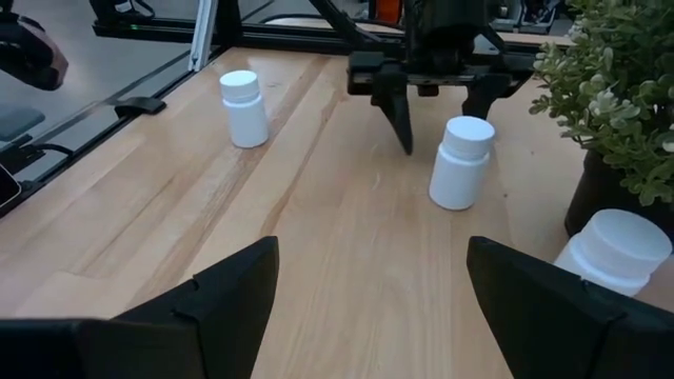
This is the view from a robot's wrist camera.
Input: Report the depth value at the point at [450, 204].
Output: 29.1 cm
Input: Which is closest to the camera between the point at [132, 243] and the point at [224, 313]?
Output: the point at [224, 313]
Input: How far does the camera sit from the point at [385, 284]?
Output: 23.9 cm
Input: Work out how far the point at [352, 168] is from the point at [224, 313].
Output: 27.5 cm
